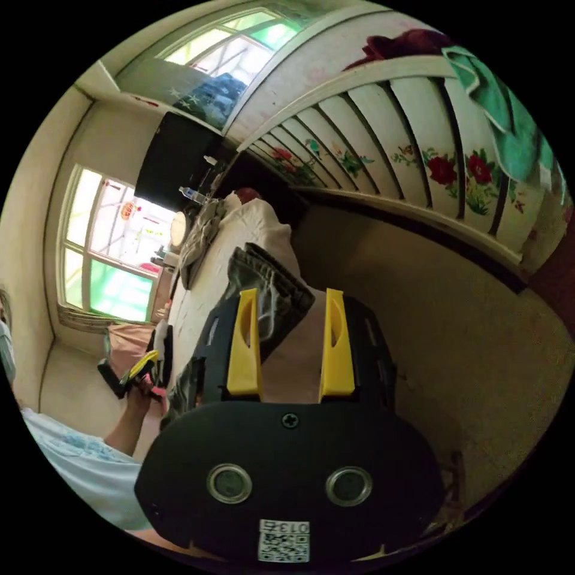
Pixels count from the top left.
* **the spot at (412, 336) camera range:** 748 millimeters.
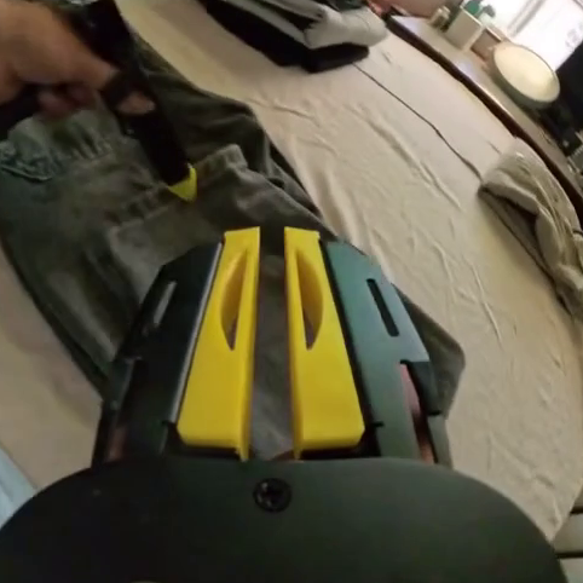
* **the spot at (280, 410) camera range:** 253 millimeters.
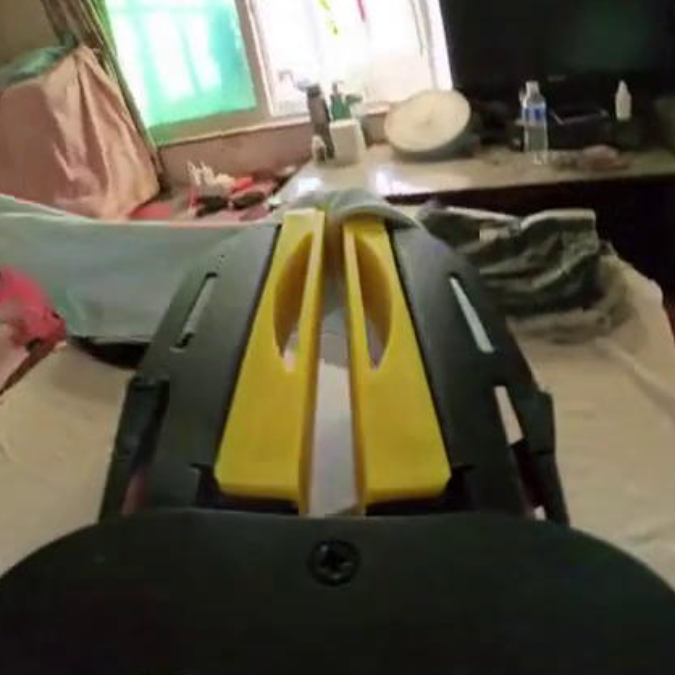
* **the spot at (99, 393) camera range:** 848 millimeters.
